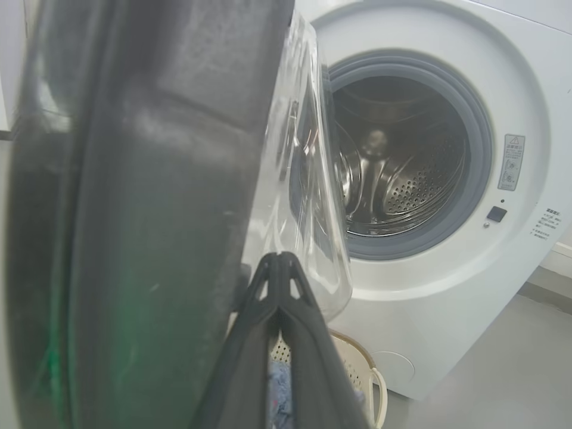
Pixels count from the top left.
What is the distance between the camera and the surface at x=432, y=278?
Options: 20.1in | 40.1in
20.1in

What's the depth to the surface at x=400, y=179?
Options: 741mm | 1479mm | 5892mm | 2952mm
741mm

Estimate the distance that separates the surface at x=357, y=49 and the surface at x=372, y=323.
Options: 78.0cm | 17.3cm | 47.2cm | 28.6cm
47.2cm

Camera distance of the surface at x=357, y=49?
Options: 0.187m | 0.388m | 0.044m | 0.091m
0.388m

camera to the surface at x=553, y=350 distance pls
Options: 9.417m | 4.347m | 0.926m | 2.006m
0.926m

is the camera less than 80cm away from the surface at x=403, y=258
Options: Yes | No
Yes

